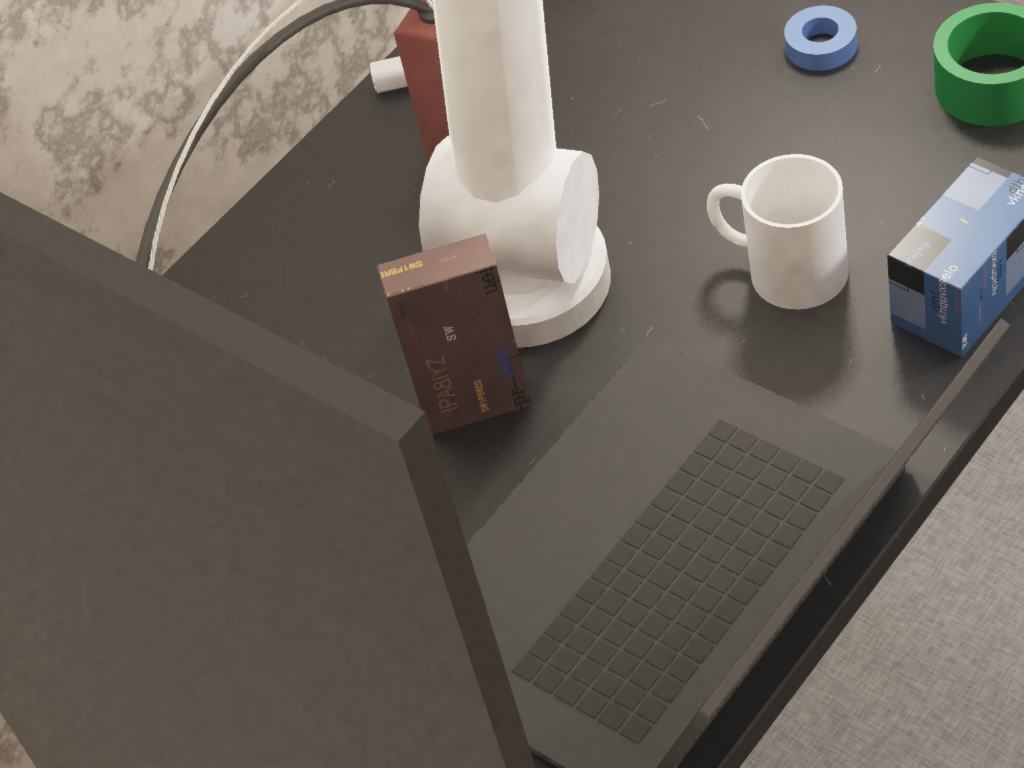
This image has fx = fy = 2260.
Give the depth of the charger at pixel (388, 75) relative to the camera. 6.6 feet.
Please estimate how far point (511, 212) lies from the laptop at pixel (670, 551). 1.0 feet.
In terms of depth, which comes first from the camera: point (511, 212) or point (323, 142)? Point (511, 212).
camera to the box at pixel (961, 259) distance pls 5.6 feet.
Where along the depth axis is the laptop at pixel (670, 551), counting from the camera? 5.4 feet.
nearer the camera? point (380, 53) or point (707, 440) Point (707, 440).
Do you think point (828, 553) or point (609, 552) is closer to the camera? Point (828, 553).
